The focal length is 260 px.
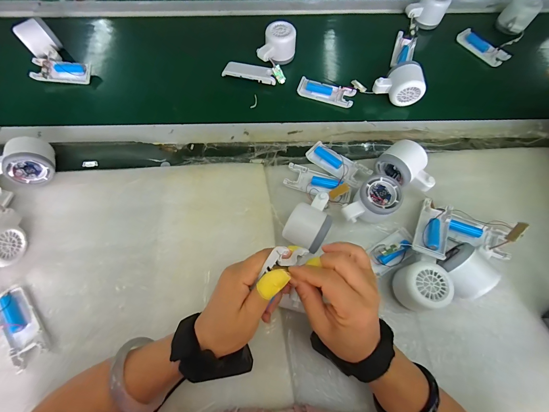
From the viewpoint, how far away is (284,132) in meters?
0.469

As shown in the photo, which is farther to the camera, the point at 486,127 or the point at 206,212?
the point at 486,127

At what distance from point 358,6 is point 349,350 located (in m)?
0.706

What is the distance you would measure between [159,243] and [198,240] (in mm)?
58

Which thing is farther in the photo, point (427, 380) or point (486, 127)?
point (486, 127)

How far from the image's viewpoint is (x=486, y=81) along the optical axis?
0.969m

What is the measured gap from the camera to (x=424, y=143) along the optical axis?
0.452 meters

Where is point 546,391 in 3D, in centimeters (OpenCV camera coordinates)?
(34.2, 23.4, 33.3)

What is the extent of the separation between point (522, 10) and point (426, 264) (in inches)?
23.08

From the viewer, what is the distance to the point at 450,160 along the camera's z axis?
0.430 meters

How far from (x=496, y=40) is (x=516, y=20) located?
64 millimetres

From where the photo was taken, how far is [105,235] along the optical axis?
0.390 metres

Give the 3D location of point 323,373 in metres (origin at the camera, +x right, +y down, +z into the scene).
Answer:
(0.061, 0.210, 0.331)

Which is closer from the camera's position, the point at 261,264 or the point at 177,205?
the point at 261,264

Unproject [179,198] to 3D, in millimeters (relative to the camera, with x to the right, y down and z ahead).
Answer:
(-148, -12, 411)

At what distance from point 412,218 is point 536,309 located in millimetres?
189

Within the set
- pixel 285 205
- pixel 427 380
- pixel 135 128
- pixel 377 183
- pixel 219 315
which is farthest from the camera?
pixel 135 128

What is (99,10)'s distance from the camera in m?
0.574

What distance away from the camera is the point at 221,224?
0.388m

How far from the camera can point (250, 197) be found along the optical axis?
406 millimetres

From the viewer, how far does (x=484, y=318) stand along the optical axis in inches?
14.01

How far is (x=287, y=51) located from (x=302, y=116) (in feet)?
0.467

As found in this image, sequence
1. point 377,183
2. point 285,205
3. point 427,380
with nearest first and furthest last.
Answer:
point 427,380 < point 377,183 < point 285,205
